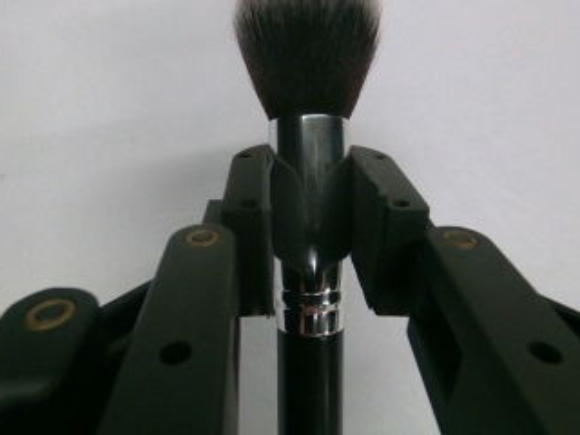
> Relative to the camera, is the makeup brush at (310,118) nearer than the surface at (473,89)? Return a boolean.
True
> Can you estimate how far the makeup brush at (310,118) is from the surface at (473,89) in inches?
~4.6 in.
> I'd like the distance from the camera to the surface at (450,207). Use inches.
~6.7 in.
